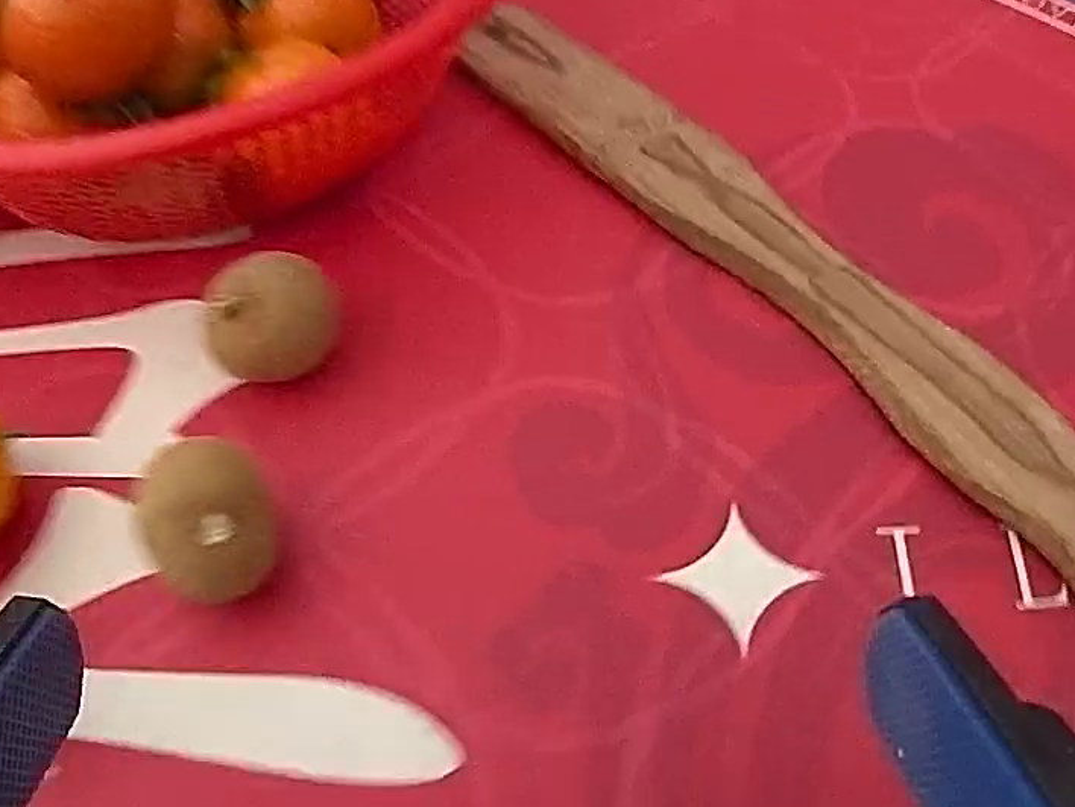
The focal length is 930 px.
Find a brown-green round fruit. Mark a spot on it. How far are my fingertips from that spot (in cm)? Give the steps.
Where the fingertips would meet: at (467, 583), depth ≈ 13.1 cm
Brown-green round fruit: at (208, 534), depth ≈ 14.4 cm
Forward = object depth - fingertip depth = 14.4 - 13.1 = 1.3 cm
Right of the fingertips ≈ -4.2 cm
Down from the fingertips ≈ -0.4 cm
Distance = sqrt(forward^2 + right^2 + down^2) = sqrt(1.3^2 + (-4.2)^2 + (-0.4)^2) = 4.4 cm
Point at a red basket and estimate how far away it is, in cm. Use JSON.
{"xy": [243, 163], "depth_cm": 17.9}
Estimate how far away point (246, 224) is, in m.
0.204
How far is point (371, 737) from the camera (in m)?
0.139
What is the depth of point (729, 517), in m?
0.163
